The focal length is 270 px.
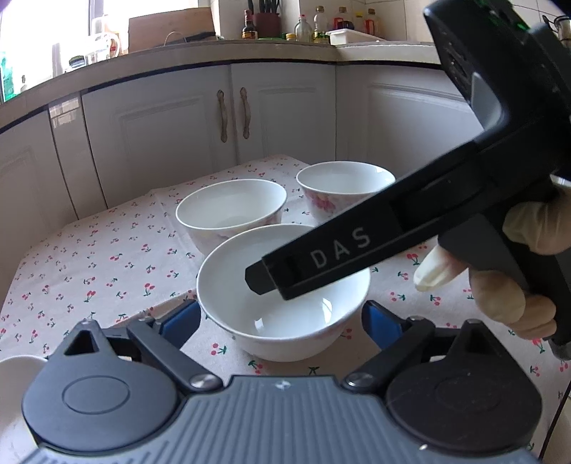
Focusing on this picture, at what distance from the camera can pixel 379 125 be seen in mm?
694

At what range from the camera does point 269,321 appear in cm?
18.9

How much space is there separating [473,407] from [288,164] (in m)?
0.48

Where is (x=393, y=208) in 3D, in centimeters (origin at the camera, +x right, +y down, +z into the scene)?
(2.9, -0.8, 6.6)

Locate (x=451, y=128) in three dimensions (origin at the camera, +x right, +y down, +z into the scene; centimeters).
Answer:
(41.2, -27.3, 51.3)

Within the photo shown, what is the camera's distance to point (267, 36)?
88.0cm

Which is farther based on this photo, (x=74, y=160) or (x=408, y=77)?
(x=408, y=77)

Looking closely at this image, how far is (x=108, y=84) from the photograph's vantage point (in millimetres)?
416

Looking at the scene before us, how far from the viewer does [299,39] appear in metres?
0.83

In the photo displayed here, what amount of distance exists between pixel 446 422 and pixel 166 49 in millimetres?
651

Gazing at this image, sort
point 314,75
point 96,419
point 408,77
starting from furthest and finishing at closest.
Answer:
point 314,75, point 408,77, point 96,419

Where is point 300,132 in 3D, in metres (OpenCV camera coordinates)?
(0.053, -0.331, 0.772)

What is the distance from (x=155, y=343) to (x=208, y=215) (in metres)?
0.22

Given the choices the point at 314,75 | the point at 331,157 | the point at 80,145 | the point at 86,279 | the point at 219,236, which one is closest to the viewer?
the point at 219,236

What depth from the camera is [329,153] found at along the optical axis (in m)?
0.87

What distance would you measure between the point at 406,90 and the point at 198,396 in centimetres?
75.9

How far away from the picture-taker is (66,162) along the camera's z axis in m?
0.44

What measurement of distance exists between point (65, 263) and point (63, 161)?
0.34 meters

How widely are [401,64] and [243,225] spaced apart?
65.6 cm

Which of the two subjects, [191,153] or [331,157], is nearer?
[191,153]

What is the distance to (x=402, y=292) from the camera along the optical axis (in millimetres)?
204

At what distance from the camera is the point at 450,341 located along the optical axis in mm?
78
